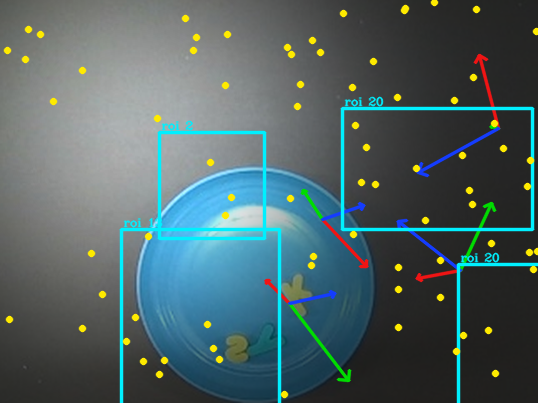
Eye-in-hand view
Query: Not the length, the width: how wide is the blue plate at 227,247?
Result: 198 mm
